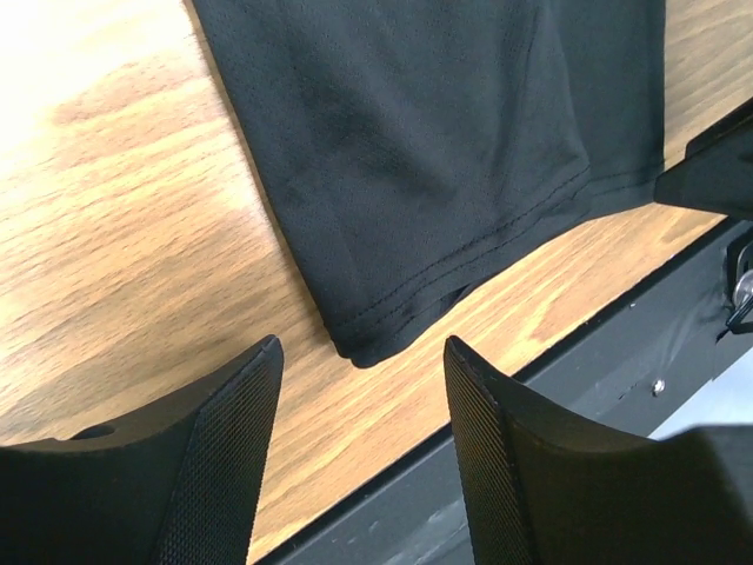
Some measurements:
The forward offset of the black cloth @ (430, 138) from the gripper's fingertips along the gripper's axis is 6.9 cm.
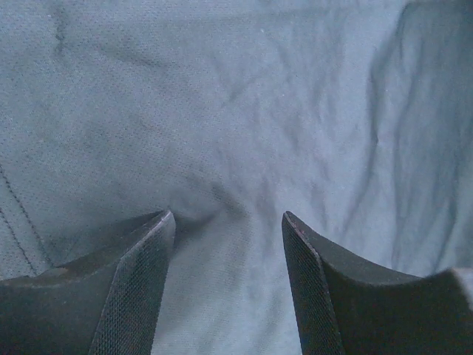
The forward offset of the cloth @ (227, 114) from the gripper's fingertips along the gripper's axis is 4.7 cm.
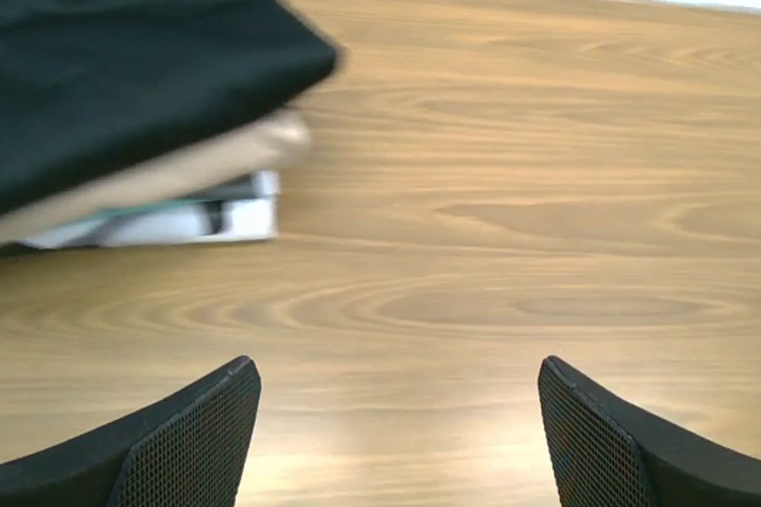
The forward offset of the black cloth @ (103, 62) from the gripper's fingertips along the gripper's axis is 18.6 cm.
